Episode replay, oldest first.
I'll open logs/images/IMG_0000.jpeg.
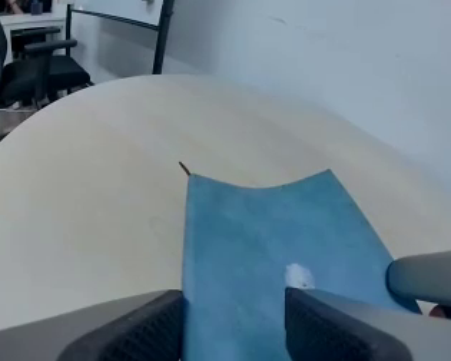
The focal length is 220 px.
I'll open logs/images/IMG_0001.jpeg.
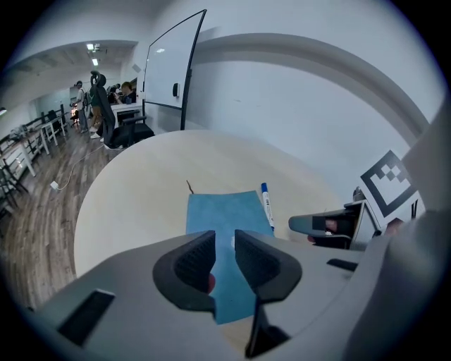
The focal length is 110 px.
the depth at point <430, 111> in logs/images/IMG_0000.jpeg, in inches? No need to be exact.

Approximately 21 inches.

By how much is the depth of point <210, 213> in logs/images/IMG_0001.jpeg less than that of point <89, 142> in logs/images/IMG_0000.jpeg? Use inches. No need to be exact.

2 inches.

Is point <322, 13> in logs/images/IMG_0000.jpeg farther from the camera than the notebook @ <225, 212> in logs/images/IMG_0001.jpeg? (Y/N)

Y.

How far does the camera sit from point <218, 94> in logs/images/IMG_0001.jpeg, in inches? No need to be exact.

Approximately 34 inches.

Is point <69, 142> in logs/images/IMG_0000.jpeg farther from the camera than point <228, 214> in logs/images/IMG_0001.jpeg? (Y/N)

Y.

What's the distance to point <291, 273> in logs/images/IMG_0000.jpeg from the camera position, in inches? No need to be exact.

Approximately 5 inches.

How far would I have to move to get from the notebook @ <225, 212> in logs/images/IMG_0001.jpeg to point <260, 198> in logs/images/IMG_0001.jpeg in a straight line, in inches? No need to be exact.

Approximately 4 inches.

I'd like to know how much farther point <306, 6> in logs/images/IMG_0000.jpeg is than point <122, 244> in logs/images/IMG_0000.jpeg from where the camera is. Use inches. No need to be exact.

Approximately 20 inches.

